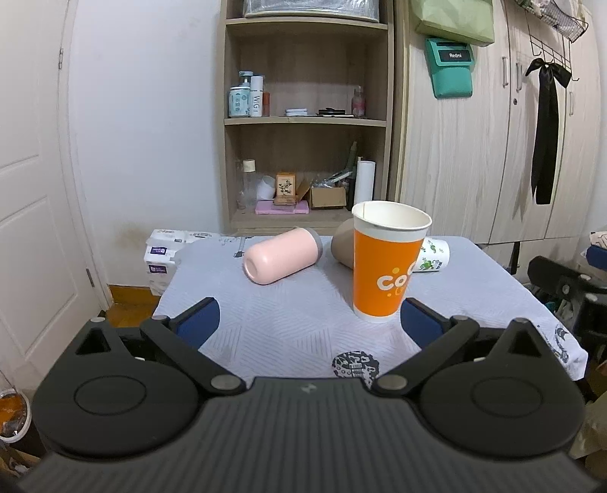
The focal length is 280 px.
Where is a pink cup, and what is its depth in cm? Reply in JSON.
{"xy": [282, 255], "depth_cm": 39.9}
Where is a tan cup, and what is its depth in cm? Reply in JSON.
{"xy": [343, 244], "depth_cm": 42.7}
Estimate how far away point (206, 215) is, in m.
1.202
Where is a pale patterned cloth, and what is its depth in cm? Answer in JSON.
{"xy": [288, 315], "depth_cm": 34.1}
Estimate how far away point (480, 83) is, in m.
0.639
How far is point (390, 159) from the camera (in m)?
0.796
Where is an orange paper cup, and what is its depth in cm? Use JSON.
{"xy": [384, 261], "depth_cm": 29.2}
